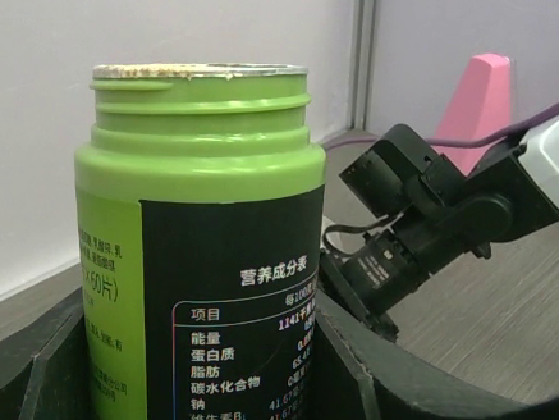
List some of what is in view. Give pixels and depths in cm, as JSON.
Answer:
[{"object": "bottle", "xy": [204, 304], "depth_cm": 9.5}]

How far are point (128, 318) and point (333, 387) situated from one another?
0.039 metres

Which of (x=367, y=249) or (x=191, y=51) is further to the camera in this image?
(x=191, y=51)

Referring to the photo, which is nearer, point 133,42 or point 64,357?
point 64,357

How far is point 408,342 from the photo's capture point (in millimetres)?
594

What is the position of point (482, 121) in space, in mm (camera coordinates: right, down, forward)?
(247, -109, 720)

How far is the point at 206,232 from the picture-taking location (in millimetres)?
92

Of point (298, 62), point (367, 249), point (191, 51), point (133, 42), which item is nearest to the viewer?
point (367, 249)

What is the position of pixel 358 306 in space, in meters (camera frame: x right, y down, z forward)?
(0.065, 0.082, 0.478)

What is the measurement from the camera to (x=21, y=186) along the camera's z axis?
633 mm

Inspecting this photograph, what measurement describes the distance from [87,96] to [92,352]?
1.978 feet

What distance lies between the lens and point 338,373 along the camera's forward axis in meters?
0.099

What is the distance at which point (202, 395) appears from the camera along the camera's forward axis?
99 mm

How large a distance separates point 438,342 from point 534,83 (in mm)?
409

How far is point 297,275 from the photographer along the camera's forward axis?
0.104 m

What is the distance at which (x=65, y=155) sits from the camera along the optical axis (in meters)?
0.660

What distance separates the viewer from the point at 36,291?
2.139 feet

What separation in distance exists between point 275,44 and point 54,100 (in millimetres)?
353
